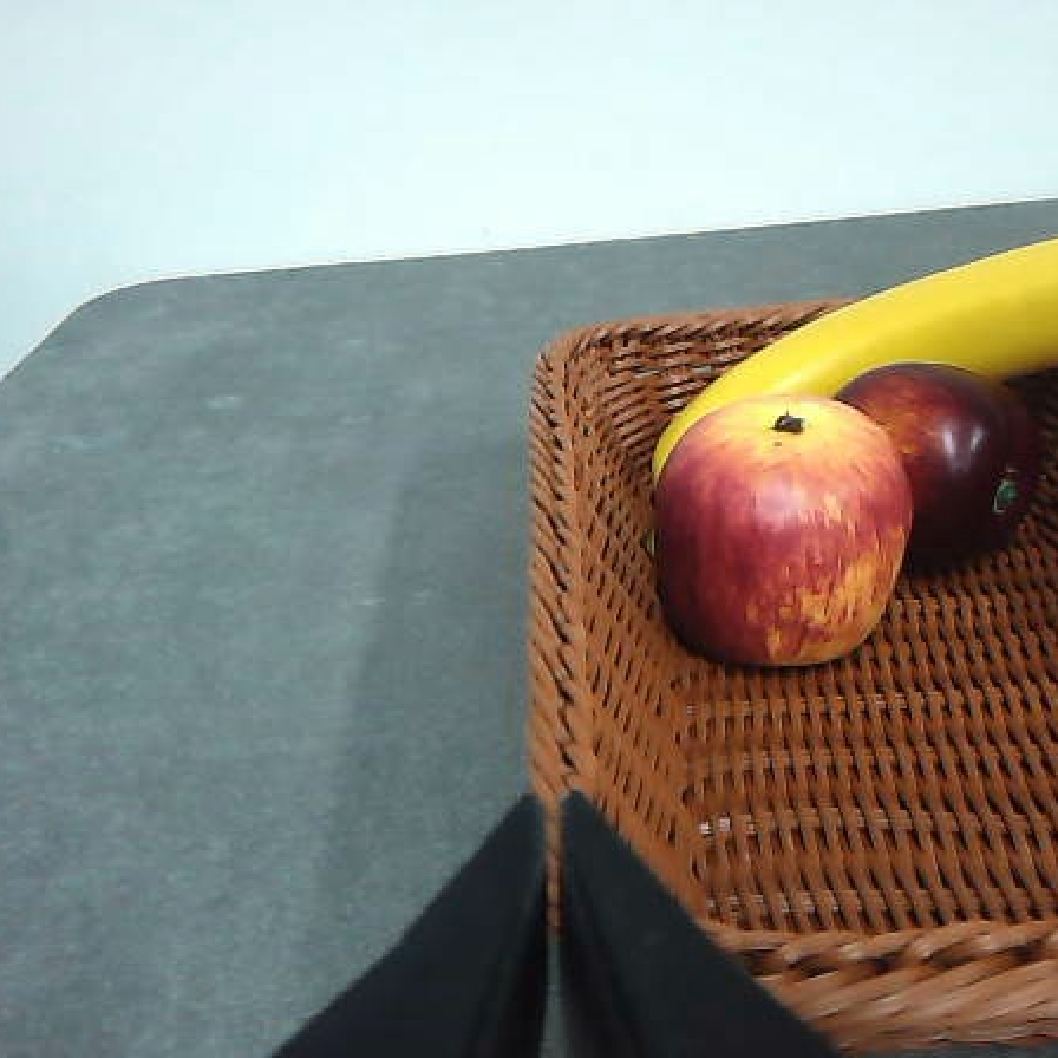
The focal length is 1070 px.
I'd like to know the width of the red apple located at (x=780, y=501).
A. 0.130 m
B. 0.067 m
B.
